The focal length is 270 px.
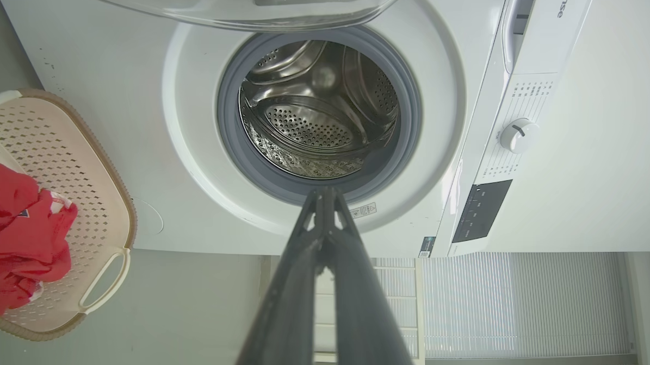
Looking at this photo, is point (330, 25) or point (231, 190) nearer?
point (330, 25)

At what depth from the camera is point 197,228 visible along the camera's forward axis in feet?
1.95

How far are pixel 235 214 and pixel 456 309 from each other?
173.2 cm

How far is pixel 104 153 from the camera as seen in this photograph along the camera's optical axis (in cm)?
42.9

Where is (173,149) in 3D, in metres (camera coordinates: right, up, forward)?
(-0.274, 0.060, 0.484)

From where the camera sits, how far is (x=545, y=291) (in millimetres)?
1606

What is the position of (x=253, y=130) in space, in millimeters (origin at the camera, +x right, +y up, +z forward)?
(-135, 98, 503)

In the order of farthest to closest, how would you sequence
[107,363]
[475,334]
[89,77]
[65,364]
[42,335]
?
[475,334] > [107,363] > [65,364] > [89,77] > [42,335]

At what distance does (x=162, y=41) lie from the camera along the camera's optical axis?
15.11 inches

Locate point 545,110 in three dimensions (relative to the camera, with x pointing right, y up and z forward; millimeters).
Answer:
(365, 120, 426)

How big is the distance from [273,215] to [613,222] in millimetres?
797

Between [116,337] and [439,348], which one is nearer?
[116,337]

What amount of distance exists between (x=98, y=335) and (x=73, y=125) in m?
0.49

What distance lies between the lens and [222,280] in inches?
46.76

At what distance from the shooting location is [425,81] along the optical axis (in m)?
0.41

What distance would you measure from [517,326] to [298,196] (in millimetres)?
1901

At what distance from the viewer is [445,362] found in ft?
5.42

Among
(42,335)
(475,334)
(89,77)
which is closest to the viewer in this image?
(42,335)

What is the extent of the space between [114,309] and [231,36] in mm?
675

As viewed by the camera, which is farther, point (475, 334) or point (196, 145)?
point (475, 334)

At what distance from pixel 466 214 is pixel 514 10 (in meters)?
0.36

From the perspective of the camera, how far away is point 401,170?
0.50 metres

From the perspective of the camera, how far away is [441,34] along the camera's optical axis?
369mm
